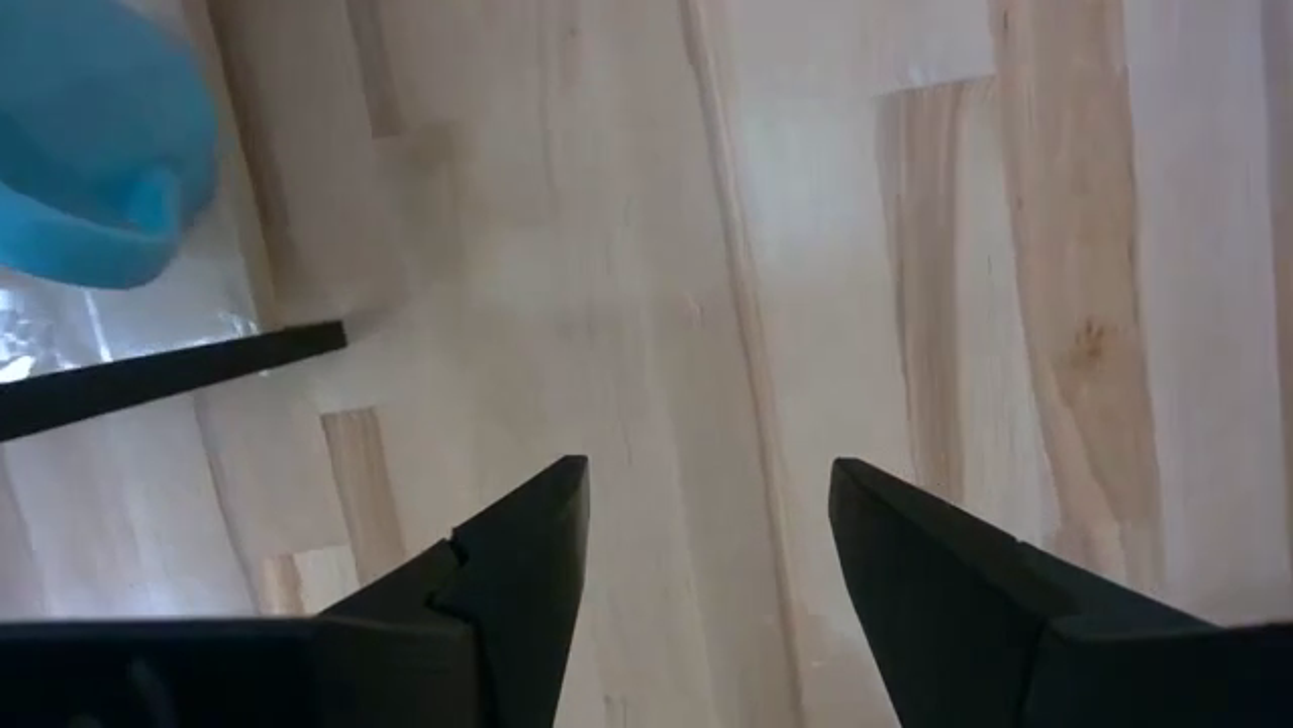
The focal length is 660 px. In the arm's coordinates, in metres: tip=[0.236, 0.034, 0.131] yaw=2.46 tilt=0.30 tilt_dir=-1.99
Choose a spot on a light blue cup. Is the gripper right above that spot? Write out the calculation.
Light blue cup: pixel (106, 100)
Spot straight below the gripper: (710, 400)
Gap right in the image ≈ -0.141 m
Gap up in the image ≈ 0.080 m
Image right, in the arm's axes = (cos(yaw), sin(yaw)) = (cos(2.46), sin(2.46)) = (-0.777, 0.630)
Image up, in the arm's axes = (-sin(yaw), cos(yaw)) = (-0.630, -0.777)
Move = gap right × image right + gap up × image up = -0.141 × (-0.777, 0.630) + 0.080 × (-0.630, -0.777) = (0.059, -0.151) m
Goal = tip + move = (0.236, 0.034) + (0.059, -0.151) = (0.295, -0.117) m
Distance to move = √(0.059² + (-0.151)²) = 0.162 m
Lined up (within 0.02 m)? 0.162 ≥ 0.02, so no
